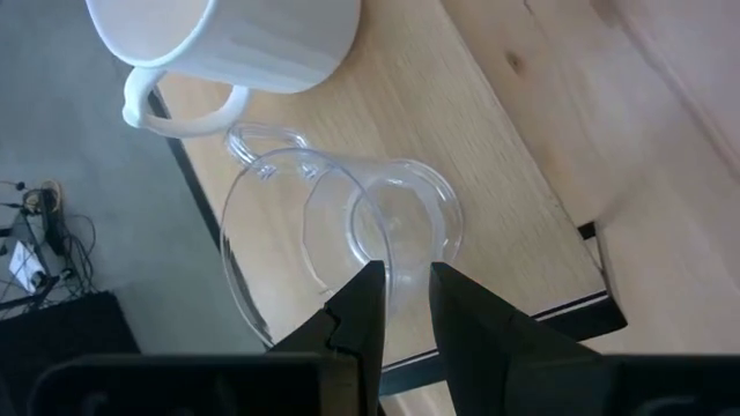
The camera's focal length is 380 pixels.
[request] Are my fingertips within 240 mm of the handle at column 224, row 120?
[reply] Yes
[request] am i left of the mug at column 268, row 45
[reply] No
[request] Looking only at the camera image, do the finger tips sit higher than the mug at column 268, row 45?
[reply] No
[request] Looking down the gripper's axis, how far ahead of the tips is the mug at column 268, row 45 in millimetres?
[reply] 64
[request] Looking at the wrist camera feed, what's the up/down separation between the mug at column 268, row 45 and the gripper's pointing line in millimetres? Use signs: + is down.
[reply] -67
